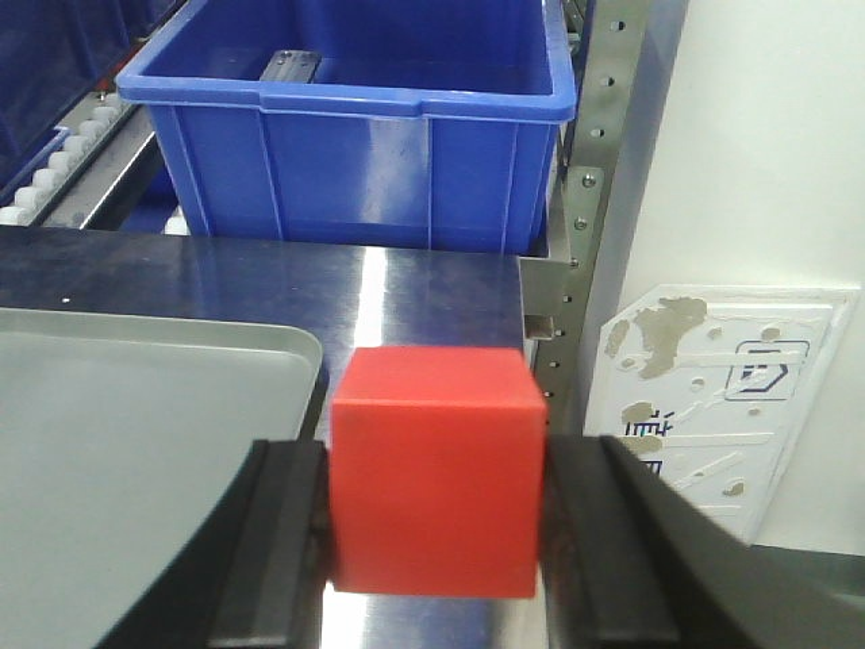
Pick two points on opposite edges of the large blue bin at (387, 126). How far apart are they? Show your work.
Real size ≈ 31.2 cm
Opposite edges: (156, 126), (557, 126)
Size in the image = 557 - 156 = 401 px
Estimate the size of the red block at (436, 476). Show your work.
Real size ≈ 4.2 cm
Opposite edges: (433, 594), (440, 348)
Size in the image = sqrt((440 - 433)^2 + (594 - 348)^2) = 246 px
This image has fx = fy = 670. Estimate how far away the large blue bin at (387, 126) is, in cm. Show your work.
Distance = focal length * real size / size in the image = 670 * 31.2 / 401 = 52.1 cm
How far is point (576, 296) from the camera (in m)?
0.75
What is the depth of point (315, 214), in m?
0.58
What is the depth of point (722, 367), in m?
0.87
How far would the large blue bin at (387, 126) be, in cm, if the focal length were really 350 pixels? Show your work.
Distance = focal length * real size / size in the image = 350 * 31.2 / 401 = 27.2 cm
